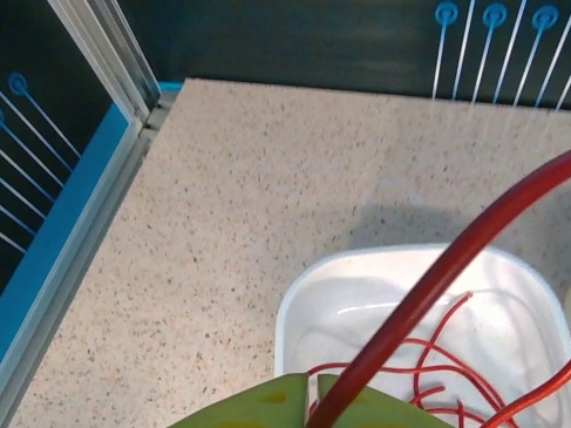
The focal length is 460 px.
Operator: What is the depth value of the spot at pixel [255, 328]?
1) 21.7 cm
2) 33.7 cm
Robot: 2
Operator: Tell me how far it is between the spot at pixel [443, 324] and the spot at pixel [255, 328].
1) 19.1 cm
2) 13.6 cm
Robot: 2
Operator: Depth to the spot at pixel [88, 346], please.
1) 16.0 cm
2) 35.2 cm
3) 7.3 cm
Robot: 2
Operator: Is the spot at pixel [443, 324] farther from the camera than the spot at pixel [43, 20], or is it the other way around?
1) the spot at pixel [443, 324]
2) the spot at pixel [43, 20]
Robot: 2
Operator: Estimate, in the real 3D scene, the distance from the spot at pixel [372, 28] to the spot at pixel [43, 20].
1) 62.0 cm
2) 28.5 cm
3) 134.6 cm
4) 292.3 cm
Robot: 2
